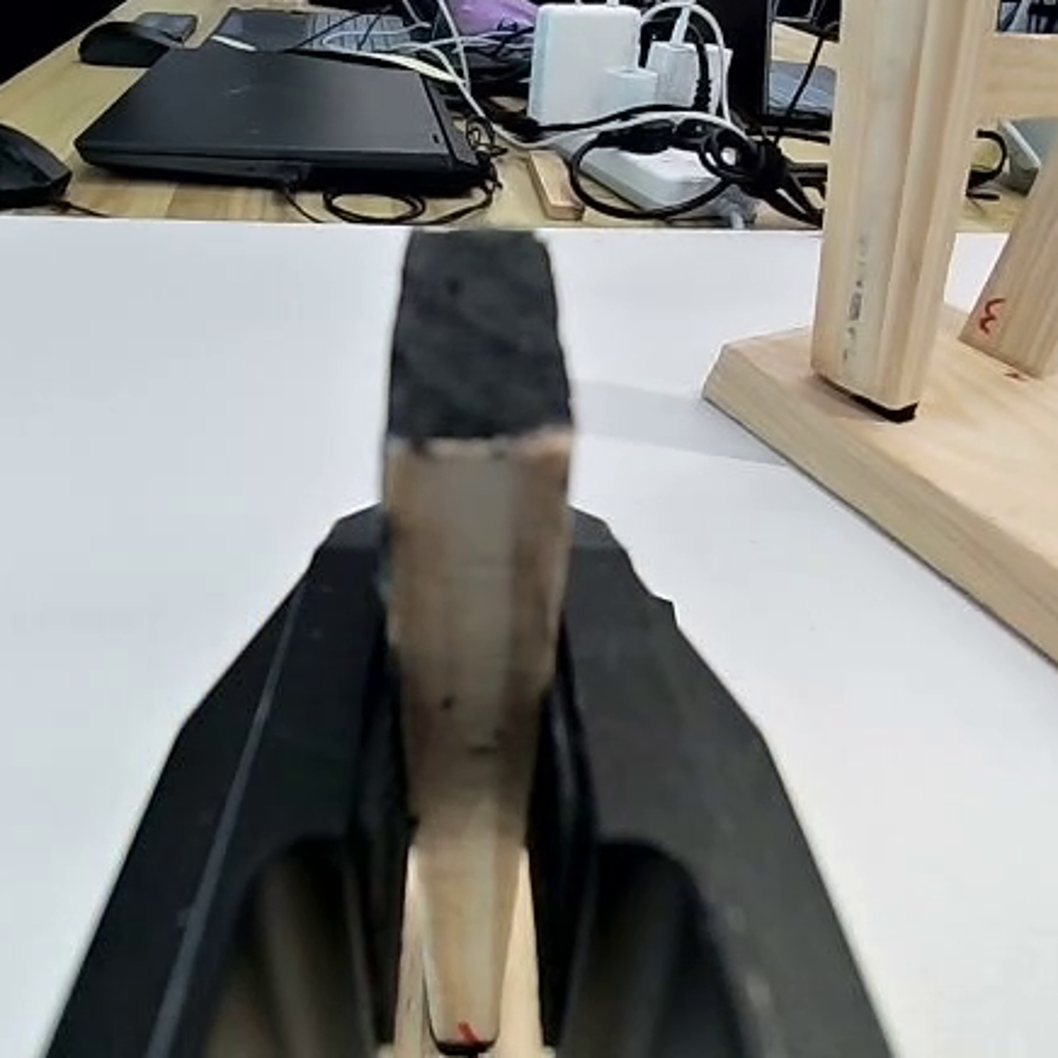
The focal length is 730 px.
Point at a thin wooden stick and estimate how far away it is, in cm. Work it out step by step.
Pixel: (471, 600)
Opposite edges: (390, 637), (557, 645)
Size in the image = sqrt((557 - 390)^2 + (645 - 637)^2) = 167 px
Physical size: about 1.4 cm
Distance from the camera = focal length * physical size / size in the image = 730 * 1.4 / 167 = 6.1 cm
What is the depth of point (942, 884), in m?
0.162
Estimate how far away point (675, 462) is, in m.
0.275
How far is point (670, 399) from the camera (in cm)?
30.9
